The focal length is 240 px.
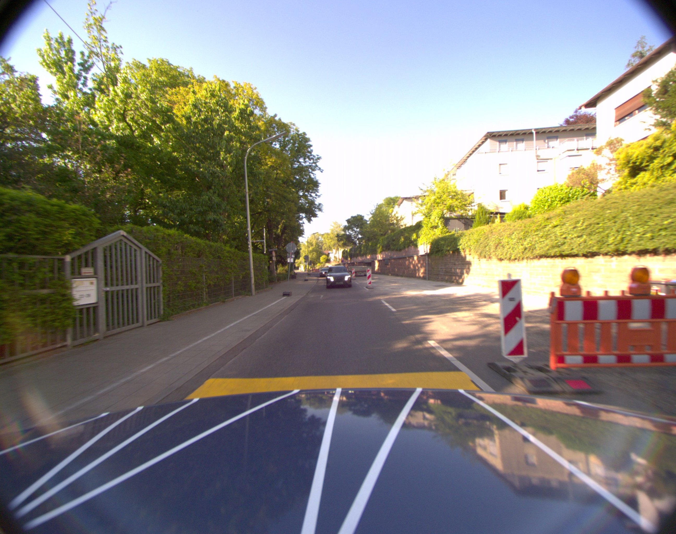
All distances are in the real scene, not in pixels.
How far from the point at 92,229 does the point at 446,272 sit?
1806 cm

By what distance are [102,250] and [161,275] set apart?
1692 millimetres

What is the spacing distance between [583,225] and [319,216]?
23195 mm

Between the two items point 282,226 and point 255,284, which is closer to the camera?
point 255,284

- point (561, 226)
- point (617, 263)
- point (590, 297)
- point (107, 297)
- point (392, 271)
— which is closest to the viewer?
point (107, 297)

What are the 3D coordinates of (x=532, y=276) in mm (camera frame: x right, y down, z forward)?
(7993, 276, 9793)

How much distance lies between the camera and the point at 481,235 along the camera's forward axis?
45.2 feet

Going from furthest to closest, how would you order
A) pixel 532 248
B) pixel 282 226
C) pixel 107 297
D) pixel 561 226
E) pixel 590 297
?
pixel 282 226 > pixel 532 248 > pixel 561 226 > pixel 590 297 > pixel 107 297

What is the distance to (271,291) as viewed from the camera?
16876 mm

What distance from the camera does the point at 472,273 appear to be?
14231 millimetres

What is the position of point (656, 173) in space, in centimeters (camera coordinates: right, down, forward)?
(1255, -379, 939)

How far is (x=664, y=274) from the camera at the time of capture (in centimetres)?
583

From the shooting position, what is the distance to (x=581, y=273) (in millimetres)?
7838

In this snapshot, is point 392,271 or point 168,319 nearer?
point 168,319

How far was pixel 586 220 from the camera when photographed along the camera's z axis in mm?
7605

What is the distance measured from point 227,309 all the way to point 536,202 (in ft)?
78.7

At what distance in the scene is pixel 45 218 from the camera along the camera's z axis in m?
3.99

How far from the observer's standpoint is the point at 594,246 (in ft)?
23.3

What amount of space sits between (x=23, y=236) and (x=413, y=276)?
24409 millimetres

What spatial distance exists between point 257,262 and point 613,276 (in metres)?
16.1

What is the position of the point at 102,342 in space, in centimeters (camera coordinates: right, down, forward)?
(-503, 154, 504)

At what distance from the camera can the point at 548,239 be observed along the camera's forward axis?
8830 mm
